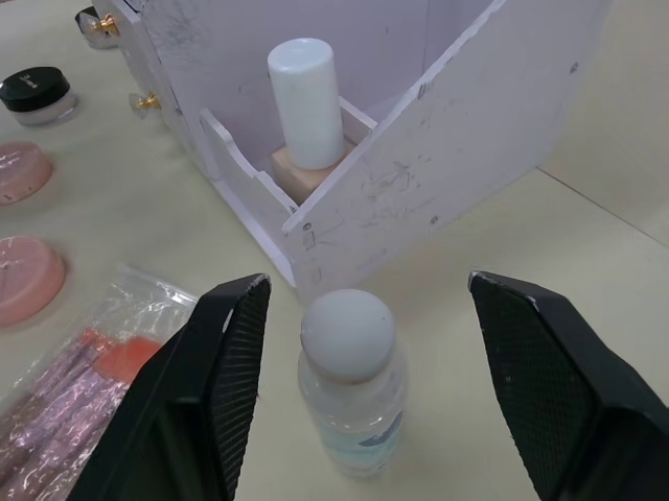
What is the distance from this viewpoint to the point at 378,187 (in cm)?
18.0

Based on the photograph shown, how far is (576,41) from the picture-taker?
0.640ft

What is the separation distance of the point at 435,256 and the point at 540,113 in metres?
0.097

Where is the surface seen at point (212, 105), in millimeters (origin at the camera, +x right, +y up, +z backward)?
(-70, 81, -234)

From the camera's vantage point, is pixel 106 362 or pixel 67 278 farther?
pixel 67 278

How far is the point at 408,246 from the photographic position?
0.778 ft

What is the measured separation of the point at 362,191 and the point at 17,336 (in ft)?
0.677

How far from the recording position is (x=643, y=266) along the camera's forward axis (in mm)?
226

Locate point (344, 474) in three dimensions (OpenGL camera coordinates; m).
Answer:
(0.004, -0.095, -0.170)

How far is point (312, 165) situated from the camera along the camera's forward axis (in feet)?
0.559

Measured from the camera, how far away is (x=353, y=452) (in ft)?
0.441

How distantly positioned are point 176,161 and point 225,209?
7.1cm

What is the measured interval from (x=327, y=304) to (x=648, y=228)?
237 mm

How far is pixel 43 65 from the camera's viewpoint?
16.61 inches

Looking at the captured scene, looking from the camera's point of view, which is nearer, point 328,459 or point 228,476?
point 228,476

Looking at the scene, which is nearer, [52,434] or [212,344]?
[212,344]

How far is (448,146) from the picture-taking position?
0.191m
